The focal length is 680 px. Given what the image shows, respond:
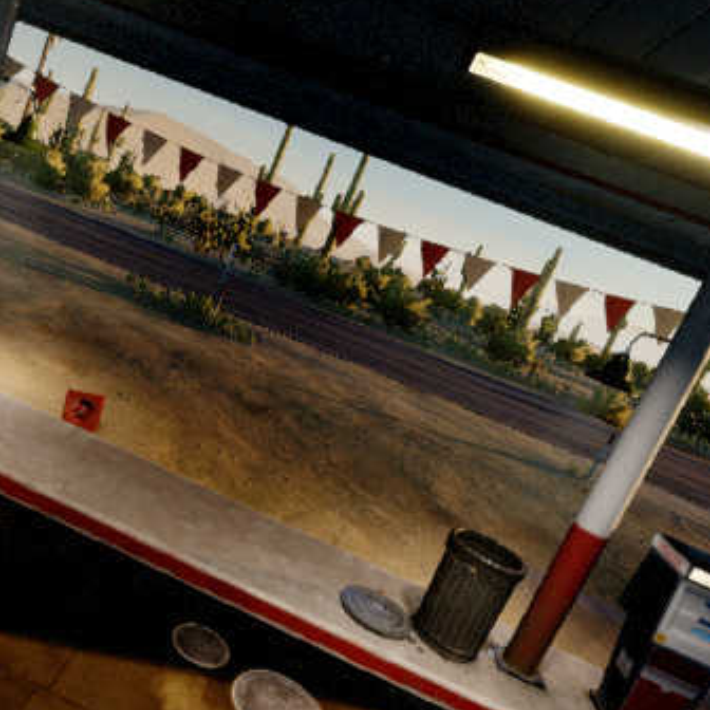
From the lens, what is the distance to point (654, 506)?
14.9m

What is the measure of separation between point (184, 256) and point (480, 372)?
38.3 ft

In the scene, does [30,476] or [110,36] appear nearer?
[30,476]

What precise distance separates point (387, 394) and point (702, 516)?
7171 millimetres

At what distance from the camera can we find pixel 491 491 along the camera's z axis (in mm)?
11313

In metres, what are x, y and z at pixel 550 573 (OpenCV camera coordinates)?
(1.54, 1.80, 6.03)

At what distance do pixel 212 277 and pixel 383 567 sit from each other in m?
15.6

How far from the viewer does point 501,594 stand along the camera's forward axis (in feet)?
18.7

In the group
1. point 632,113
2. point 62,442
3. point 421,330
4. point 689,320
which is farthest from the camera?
point 421,330

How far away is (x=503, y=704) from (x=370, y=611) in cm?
116

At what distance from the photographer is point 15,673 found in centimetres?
367

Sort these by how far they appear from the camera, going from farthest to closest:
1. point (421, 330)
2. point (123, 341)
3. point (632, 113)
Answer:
point (421, 330), point (123, 341), point (632, 113)

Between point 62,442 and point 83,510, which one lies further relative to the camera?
point 62,442

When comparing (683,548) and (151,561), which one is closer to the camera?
(151,561)

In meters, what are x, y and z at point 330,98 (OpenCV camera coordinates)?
(-0.31, -2.70, 7.11)

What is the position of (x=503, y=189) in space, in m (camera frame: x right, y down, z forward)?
(1.54, -1.83, 7.80)

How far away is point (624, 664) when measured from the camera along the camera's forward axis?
6.07m

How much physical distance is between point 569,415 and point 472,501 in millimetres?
13894

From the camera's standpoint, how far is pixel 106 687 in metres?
3.91

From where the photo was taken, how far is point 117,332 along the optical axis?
1085 cm

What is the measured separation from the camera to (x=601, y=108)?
3896 mm

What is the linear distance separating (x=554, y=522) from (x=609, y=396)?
16154 mm

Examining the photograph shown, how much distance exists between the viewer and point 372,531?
8.10 meters
